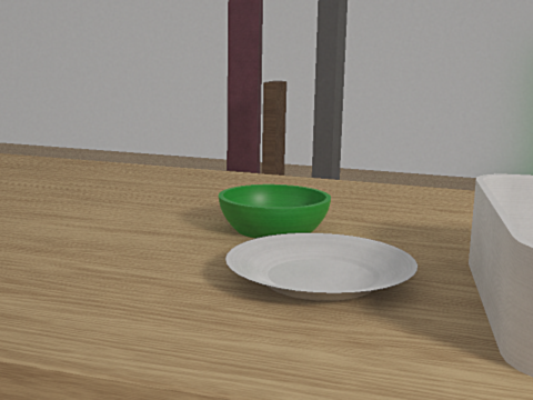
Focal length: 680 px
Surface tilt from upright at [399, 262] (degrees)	68
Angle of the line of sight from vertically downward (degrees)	77
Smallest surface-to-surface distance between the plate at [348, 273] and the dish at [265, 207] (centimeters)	2.5
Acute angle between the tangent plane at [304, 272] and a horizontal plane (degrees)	0
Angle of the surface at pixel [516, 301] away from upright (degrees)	0
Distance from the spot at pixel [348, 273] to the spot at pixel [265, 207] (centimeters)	12.1
